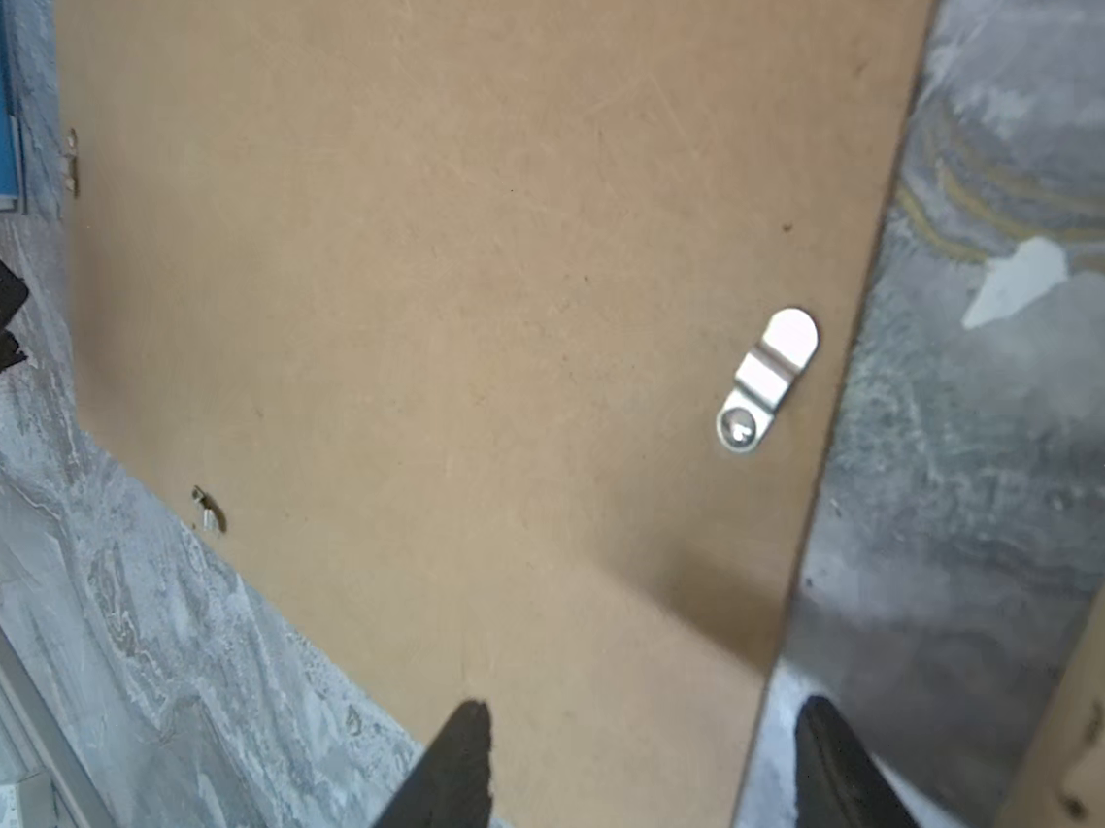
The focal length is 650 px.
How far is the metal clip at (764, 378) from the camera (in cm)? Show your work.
True size ≈ 2.4 cm
Opposite edges: (724, 445), (805, 312)
Apparent size = √((805 - 724)² + (445 - 312)²) = 156 px
Depth = focal length × true size / apparent size = 650 × 2.4 / 156 = 10.0 cm
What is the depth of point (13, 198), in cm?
28.1
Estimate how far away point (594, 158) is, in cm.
11.0
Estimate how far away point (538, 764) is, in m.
0.14
